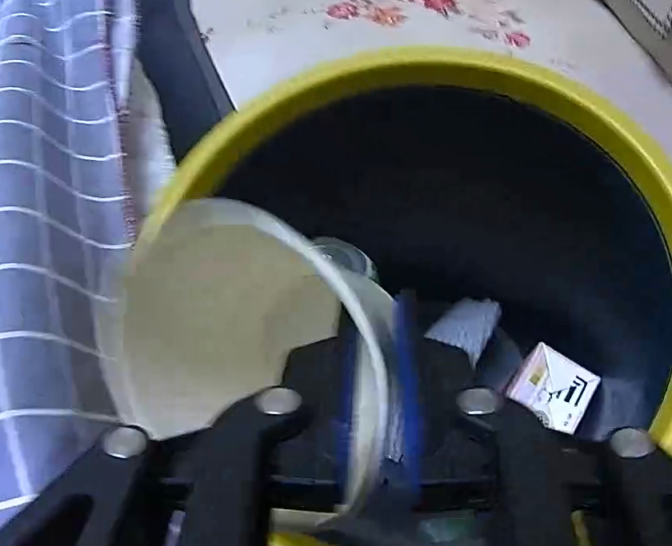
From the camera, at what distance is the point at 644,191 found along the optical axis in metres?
0.177

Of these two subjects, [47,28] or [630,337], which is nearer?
[630,337]

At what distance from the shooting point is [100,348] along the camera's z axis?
0.175m

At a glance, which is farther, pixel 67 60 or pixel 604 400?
pixel 67 60

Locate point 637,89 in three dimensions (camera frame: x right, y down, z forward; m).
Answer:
(0.564, -0.325, 0.747)

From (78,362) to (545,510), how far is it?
15.6 cm

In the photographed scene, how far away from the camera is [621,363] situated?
0.677ft

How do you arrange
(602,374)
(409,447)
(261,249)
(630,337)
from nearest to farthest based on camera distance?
(409,447)
(261,249)
(630,337)
(602,374)

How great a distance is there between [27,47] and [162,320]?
202 millimetres

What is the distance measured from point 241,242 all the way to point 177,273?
0.075ft

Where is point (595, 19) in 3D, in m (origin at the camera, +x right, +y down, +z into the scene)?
(0.563, -0.532, 0.853)

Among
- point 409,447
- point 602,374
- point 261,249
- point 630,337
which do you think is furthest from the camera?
point 602,374

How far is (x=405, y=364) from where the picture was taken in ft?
0.336

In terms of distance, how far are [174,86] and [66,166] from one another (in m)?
0.265

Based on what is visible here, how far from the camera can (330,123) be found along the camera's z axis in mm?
237

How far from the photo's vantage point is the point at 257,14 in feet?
3.467

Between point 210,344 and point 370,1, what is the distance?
1.065 meters

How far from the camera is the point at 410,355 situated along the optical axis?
10.4cm

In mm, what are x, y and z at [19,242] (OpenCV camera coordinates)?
(-121, -6, 161)

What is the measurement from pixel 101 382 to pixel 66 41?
214mm

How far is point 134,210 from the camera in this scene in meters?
0.233

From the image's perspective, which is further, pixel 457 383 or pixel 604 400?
pixel 604 400

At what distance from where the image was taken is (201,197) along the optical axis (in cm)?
21.6
